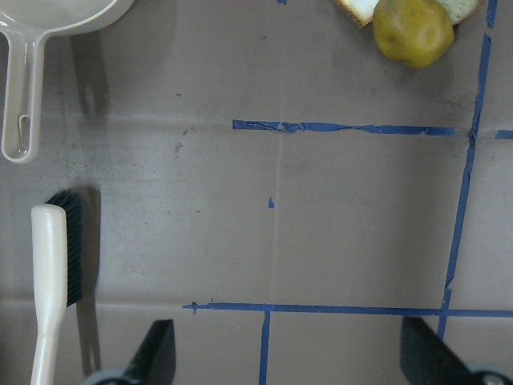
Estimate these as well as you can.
[INFO] TCP lateral offset to the bread slice seen at column 458, row 14: Right by 20.7 centimetres.
[INFO] distance, fingertips to the handle seen at column 22, row 111: 34.7 centimetres.
[INFO] the bread slice seen at column 458, row 14 along-axis offset from fingertips: 26.4 centimetres.
[INFO] in-hand camera vertical offset from the gripper axis to the bread slice seen at column 458, row 14: Up by 23.0 centimetres.
